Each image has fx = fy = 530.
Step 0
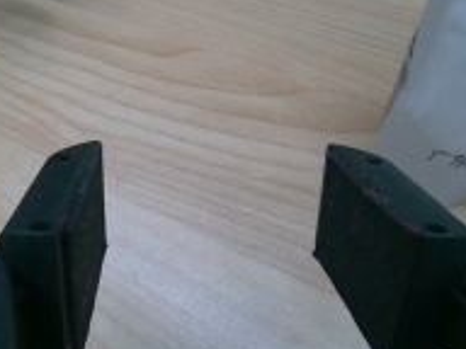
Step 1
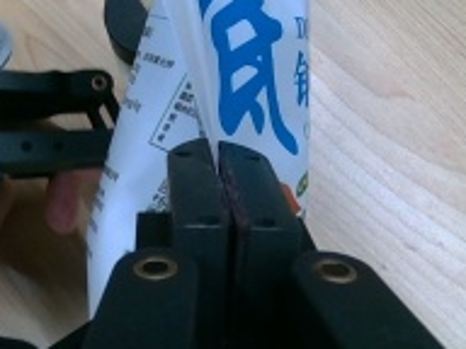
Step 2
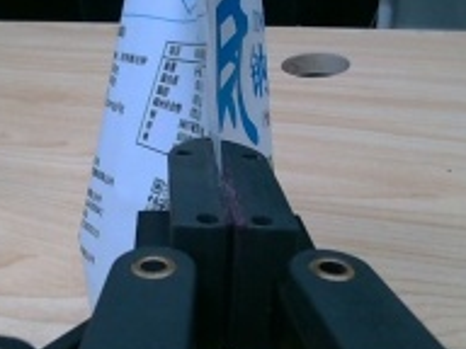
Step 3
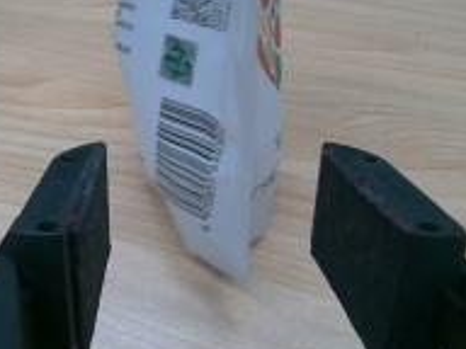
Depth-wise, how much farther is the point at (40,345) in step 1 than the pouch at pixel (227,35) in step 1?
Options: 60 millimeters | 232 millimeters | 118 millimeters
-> 118 millimeters
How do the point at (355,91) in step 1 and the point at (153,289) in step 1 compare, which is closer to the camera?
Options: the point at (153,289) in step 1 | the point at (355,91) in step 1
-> the point at (153,289) in step 1
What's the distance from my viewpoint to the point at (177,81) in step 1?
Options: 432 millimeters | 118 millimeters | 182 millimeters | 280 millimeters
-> 118 millimeters
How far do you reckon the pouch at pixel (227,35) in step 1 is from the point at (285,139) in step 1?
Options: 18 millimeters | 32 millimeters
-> 32 millimeters
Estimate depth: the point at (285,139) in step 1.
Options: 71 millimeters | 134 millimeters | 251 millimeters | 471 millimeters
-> 134 millimeters
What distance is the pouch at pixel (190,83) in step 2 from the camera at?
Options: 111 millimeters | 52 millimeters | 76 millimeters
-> 111 millimeters
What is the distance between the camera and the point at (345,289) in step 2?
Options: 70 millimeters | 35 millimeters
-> 70 millimeters
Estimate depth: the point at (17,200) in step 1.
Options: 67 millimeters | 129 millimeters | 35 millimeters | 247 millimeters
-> 247 millimeters
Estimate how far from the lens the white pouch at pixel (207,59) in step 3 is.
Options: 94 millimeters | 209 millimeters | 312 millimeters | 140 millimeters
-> 140 millimeters
